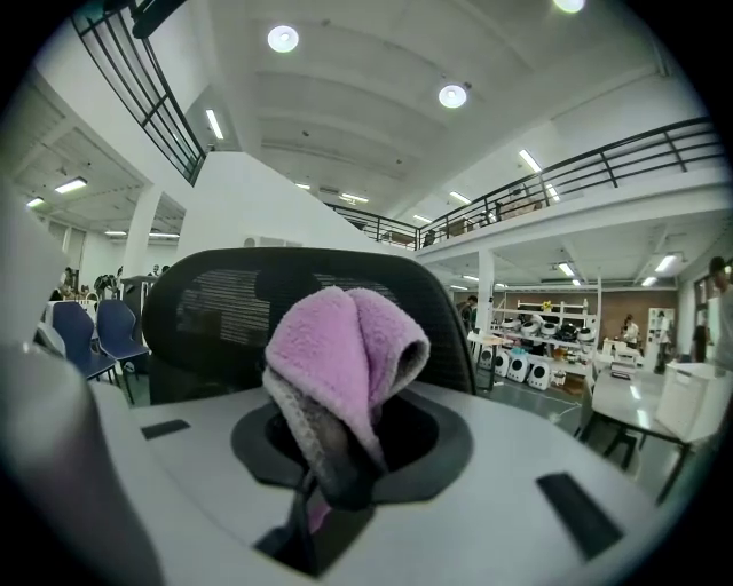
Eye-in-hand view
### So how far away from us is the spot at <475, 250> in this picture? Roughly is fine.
3.2 meters

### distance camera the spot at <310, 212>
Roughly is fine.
2.8 meters

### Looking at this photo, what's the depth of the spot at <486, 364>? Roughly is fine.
2.6 meters

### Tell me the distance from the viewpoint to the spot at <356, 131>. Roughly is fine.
4.1 meters

